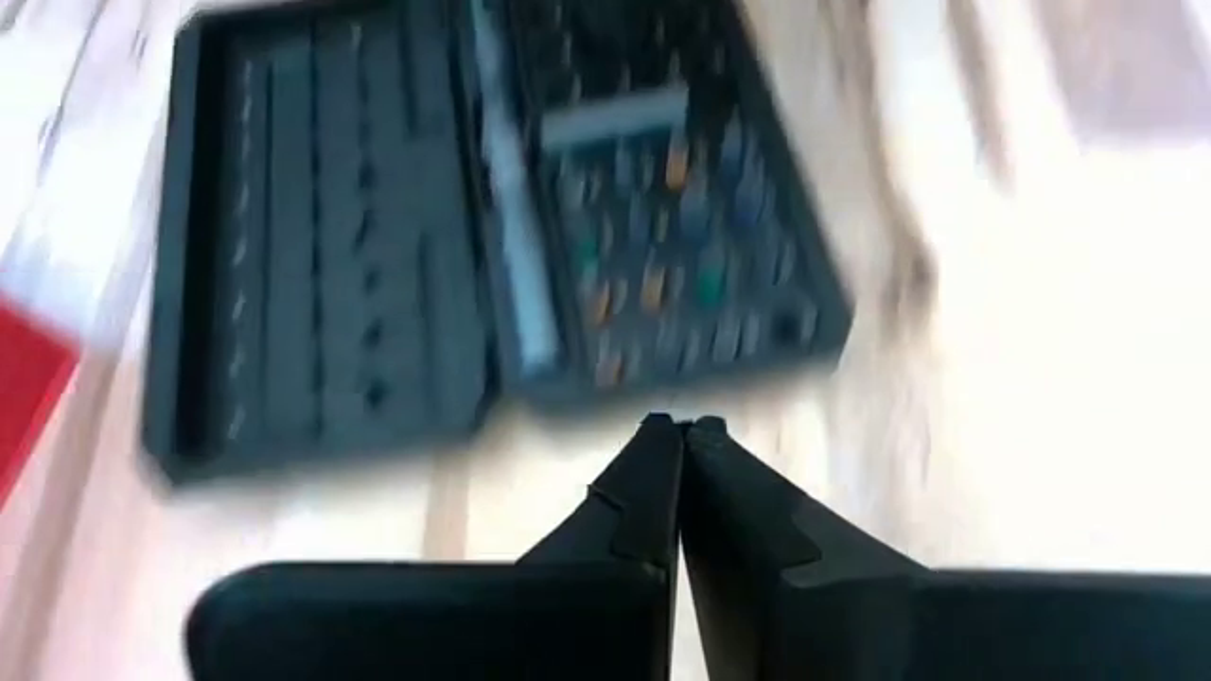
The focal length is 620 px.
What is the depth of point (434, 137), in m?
0.20
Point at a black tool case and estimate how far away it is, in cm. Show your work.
Pixel: (485, 210)
Edge pixels: (159, 253), (789, 154)
Size in pixels = √((789 − 159)² + (253 − 154)²) = 638 px
True size ≈ 18.7 cm
Depth = focal length × true size ÷ size in pixels = 620 × 18.7 ÷ 638 = 18.2 cm
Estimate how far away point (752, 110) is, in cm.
17.9
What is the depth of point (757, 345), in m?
0.16
